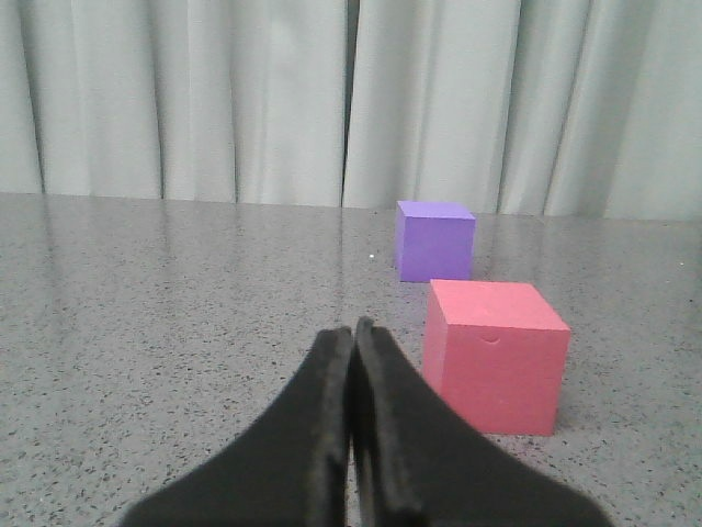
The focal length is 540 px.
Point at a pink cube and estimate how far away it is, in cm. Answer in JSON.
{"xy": [496, 339], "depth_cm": 26.0}
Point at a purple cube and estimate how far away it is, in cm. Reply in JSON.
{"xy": [434, 231], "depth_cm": 46.0}
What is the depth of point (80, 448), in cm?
25.3
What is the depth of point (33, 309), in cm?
39.3
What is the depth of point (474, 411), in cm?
27.2
